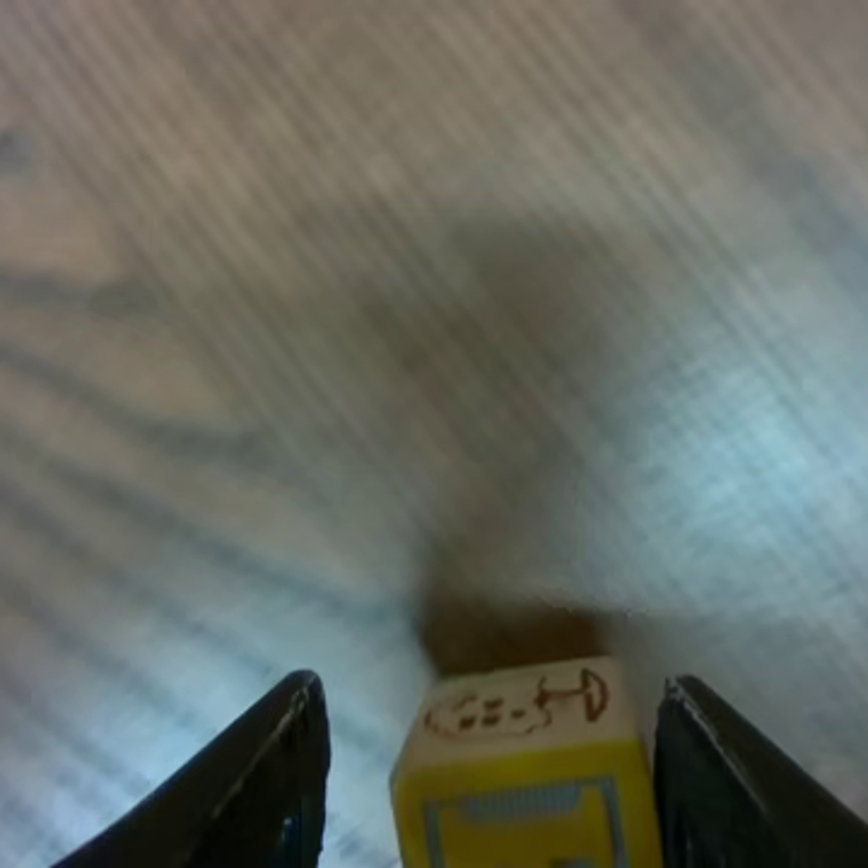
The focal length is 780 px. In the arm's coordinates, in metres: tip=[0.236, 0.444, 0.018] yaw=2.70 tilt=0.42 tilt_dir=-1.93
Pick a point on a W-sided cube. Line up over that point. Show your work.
W-sided cube: at (524, 767)
Going straight down, the gripper lands at: (485, 717)
Offset right in the image ≈ 0.004 m
Offset up in the image ≈ -0.002 m
Image right, in the arm's axes = (cos(yaw), sin(yaw)) = (cos(2.70), sin(2.70)) = (-0.904, 0.427)
Image up, in the arm's axes = (-sin(yaw), cos(yaw)) = (-0.427, -0.904)
Move = offset right × image right + offset up × image up = 0.004 × (-0.904, 0.427) + (-0.002) × (-0.427, -0.904) = (-0.003, 0.004) m
Goal = tip + move = (0.236, 0.444) + (-0.003, 0.004) = (0.233, 0.448) m
Length of the move = √((-0.003)² + 0.004²) = 0.005 m
Lined up to begin with (within 0.02 m)? 0.005 < 0.02, so yes
